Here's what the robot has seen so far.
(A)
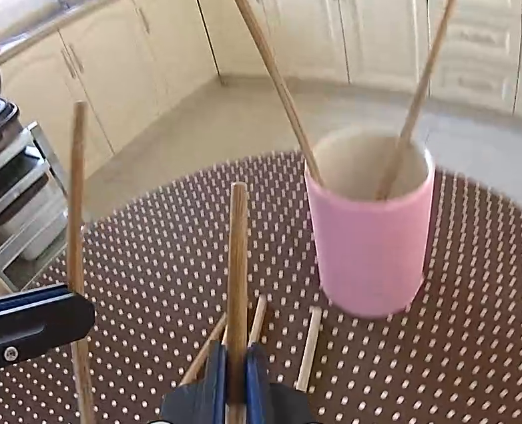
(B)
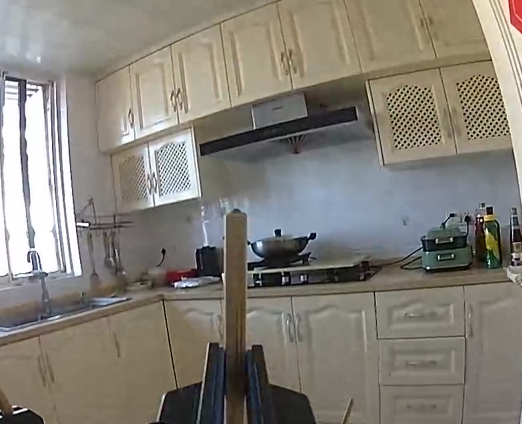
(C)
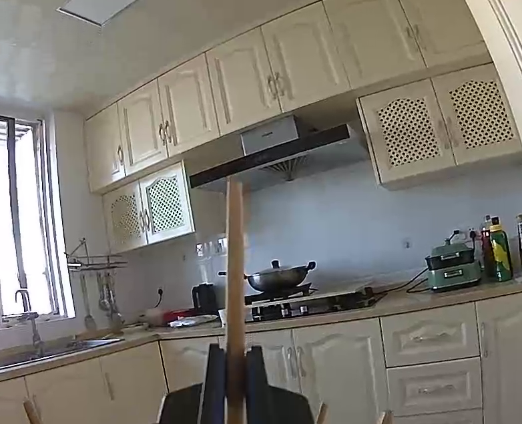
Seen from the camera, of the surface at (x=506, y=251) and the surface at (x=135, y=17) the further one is the surface at (x=135, y=17).
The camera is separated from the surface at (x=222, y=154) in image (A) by 6 ft.
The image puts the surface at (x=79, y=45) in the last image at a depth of 6 ft.
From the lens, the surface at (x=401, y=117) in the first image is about 5 ft away.
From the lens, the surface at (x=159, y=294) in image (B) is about 7 ft away.
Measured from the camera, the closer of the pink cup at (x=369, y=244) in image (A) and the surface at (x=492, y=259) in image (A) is the pink cup at (x=369, y=244) in image (A).
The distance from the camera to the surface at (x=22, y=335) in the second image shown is 5 ft.
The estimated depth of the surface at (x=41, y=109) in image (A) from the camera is 5 ft.
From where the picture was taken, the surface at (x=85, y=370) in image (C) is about 5 ft away.
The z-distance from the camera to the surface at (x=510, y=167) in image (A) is 4 ft.
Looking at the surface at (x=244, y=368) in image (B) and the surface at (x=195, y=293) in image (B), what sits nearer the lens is the surface at (x=244, y=368) in image (B).
